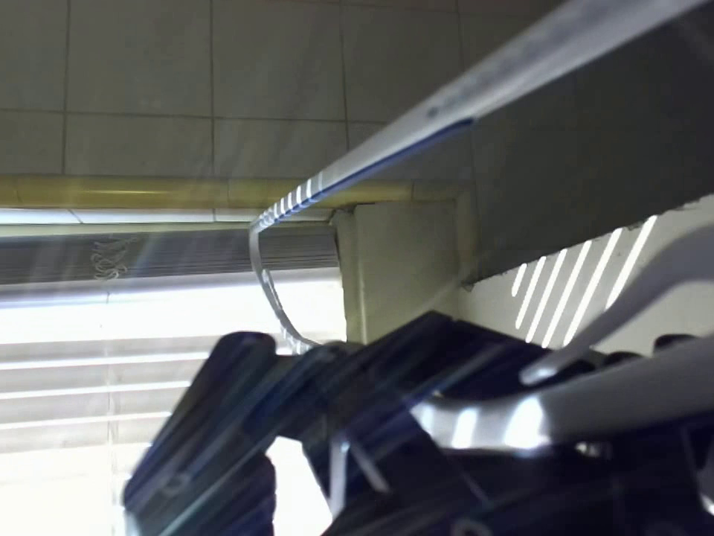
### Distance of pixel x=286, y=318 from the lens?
17.7 in

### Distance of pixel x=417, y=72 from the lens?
19.1 in

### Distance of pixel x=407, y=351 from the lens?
5.1 in

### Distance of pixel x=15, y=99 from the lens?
15.7 in

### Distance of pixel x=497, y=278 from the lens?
14.9 in

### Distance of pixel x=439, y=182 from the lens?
18.6 in

